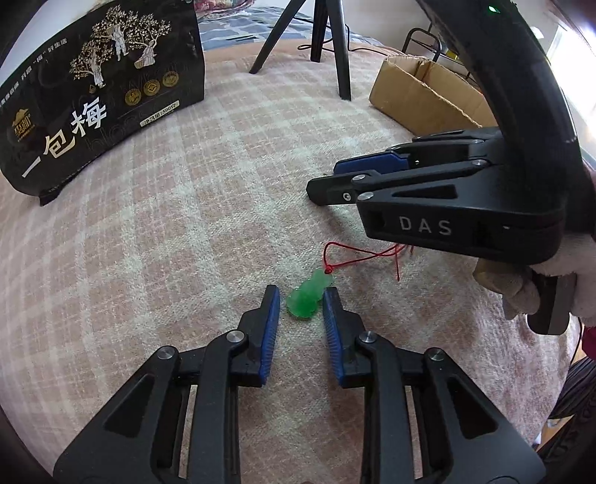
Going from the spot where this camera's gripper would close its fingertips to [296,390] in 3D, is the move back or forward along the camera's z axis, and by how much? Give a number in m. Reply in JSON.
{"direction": "back", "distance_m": 0.032}

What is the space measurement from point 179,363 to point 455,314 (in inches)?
6.36

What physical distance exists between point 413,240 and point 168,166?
0.172m

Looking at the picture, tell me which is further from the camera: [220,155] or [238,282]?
[220,155]

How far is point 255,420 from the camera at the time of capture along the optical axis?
8.8 centimetres

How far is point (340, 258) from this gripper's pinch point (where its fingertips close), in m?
0.033

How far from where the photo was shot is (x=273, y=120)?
0.190 metres

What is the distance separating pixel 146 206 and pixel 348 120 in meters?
0.195

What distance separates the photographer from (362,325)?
3.33 inches

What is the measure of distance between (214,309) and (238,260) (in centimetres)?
3.2

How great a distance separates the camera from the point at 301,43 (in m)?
0.335

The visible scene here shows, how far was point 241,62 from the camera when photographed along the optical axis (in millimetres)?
259

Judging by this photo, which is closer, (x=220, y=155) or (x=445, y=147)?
(x=445, y=147)

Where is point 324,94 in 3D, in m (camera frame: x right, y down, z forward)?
(0.029, -0.162, 0.228)

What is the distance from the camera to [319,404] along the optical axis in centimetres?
9.5

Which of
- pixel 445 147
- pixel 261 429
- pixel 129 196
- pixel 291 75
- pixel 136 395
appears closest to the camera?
pixel 136 395

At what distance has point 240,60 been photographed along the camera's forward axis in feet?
0.864

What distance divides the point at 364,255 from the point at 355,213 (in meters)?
0.031

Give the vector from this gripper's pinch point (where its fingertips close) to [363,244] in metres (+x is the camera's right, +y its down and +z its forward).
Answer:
(0.041, -0.029, 0.010)

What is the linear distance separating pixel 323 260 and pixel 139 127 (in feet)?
0.698

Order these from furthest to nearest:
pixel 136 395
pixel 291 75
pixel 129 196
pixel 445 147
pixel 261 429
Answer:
pixel 291 75
pixel 129 196
pixel 445 147
pixel 261 429
pixel 136 395

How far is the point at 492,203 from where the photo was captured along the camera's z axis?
0.161 ft

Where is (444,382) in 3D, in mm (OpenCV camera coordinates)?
(44, 44, 48)

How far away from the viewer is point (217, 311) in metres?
0.112

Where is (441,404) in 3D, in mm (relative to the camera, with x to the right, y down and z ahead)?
(39, 46, 40)

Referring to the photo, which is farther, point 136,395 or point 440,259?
point 440,259

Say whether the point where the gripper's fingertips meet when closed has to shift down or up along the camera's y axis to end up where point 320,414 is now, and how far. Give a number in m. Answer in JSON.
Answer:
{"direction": "down", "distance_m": 0.059}
